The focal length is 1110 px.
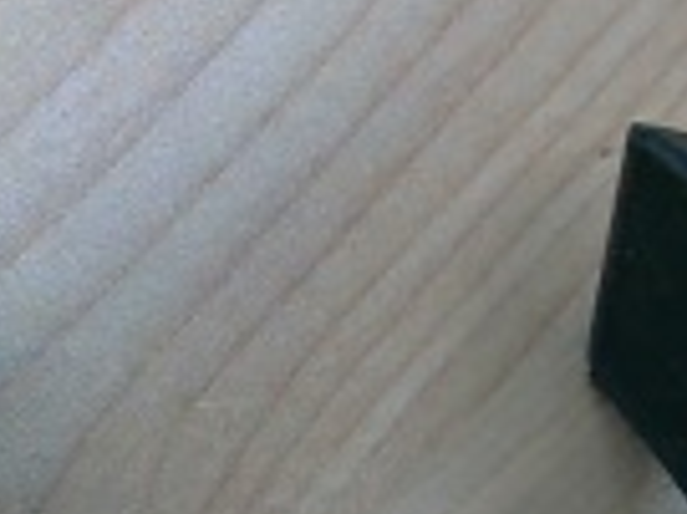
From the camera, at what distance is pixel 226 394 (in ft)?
0.336

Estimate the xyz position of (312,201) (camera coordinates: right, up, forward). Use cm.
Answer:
(-0.3, 0.6, 11.2)

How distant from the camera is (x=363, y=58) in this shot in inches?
4.72

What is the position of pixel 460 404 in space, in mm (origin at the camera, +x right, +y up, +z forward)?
(10, -14, 106)

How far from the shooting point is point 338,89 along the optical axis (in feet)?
0.386

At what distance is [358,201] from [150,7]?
31 mm

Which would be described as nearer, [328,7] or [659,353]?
[659,353]

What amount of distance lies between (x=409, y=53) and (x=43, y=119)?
0.130ft

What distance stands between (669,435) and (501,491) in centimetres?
1.8

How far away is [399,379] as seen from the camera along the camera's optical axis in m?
0.106

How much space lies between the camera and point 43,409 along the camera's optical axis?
0.098 m

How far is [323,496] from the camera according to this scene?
100mm

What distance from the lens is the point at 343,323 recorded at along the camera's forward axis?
107 millimetres

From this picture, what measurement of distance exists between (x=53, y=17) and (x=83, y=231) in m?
0.026

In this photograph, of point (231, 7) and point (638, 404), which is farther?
point (231, 7)

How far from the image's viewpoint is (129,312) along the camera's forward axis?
0.104 m

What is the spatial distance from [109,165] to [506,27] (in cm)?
4.6

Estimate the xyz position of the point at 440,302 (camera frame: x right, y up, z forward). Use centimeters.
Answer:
(0.9, -0.4, 11.0)

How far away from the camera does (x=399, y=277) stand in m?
0.110

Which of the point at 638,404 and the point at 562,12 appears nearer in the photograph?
the point at 638,404
